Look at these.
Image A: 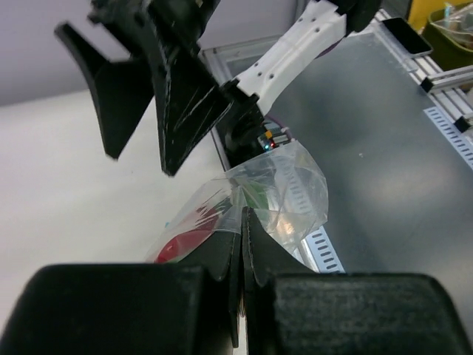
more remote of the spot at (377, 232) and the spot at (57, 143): the spot at (57, 143)
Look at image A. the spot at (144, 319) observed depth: 3.1 centimeters
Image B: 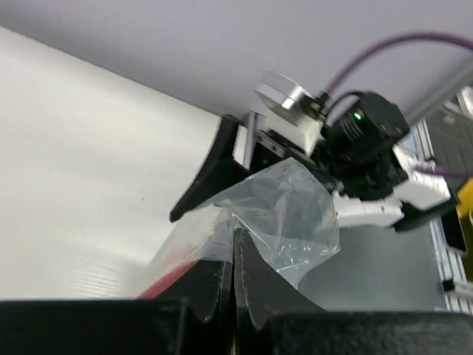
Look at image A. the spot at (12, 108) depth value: 62.1 centimeters
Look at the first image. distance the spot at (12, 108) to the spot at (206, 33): 46.4 centimeters
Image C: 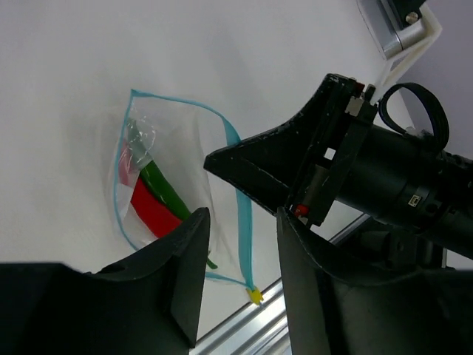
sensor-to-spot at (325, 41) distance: 52.2 centimeters
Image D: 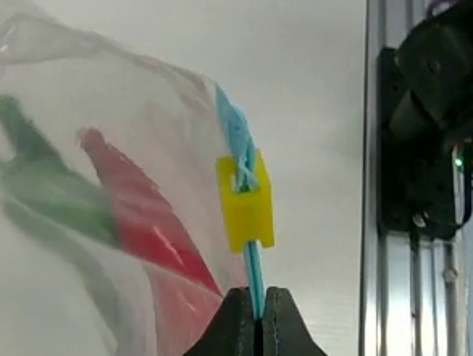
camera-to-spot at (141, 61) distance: 57.5 centimeters
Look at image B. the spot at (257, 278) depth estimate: 9.1 centimeters
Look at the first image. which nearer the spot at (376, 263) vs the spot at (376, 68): the spot at (376, 263)
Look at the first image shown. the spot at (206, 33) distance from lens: 69.3 centimeters
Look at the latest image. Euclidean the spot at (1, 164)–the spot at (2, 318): 12.5 centimeters
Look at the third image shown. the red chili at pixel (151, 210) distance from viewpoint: 35.8 centimeters
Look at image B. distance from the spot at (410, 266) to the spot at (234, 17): 62.8 centimeters
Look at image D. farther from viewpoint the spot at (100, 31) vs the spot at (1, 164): the spot at (100, 31)
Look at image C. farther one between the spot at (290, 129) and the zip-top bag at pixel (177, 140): the zip-top bag at pixel (177, 140)
